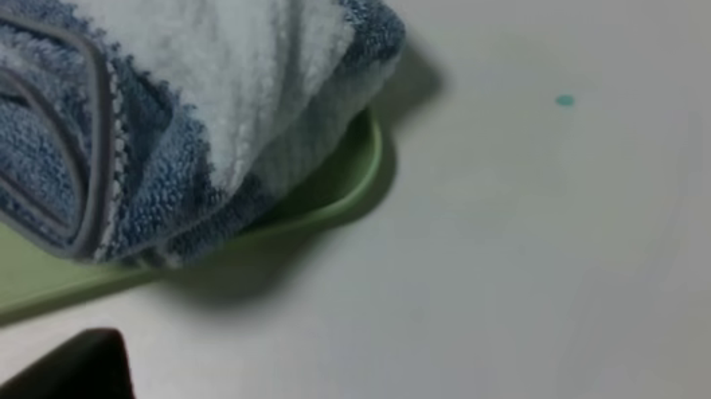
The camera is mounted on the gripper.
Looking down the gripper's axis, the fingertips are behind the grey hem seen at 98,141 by 0.158 m.
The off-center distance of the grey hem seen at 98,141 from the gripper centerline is 0.116 m left.
